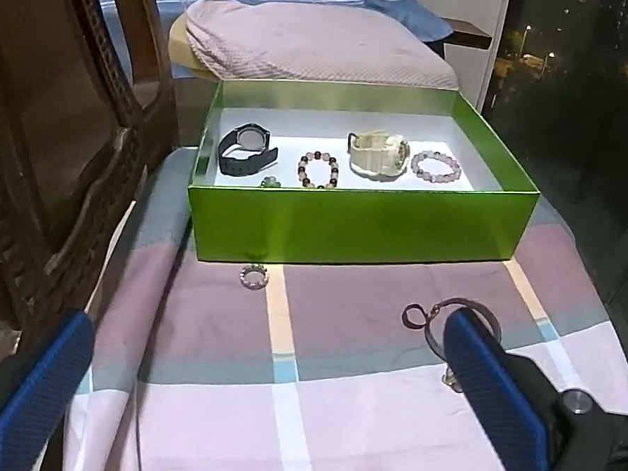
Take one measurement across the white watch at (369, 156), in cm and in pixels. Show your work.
True size ≈ 6.2 cm
Edge pixels: (349, 156), (408, 156)
Size in pixels = 408 − 349 = 59 px
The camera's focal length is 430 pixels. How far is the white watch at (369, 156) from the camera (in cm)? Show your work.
Distance from the camera = focal length × true size / size in pixels = 430 × 6.2 / 59 = 45.2 cm
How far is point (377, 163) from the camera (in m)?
0.420
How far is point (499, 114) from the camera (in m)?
1.244
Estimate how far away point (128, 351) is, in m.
0.231
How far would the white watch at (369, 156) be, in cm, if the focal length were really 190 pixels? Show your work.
Distance from the camera = focal length × true size / size in pixels = 190 × 6.2 / 59 = 20.0 cm
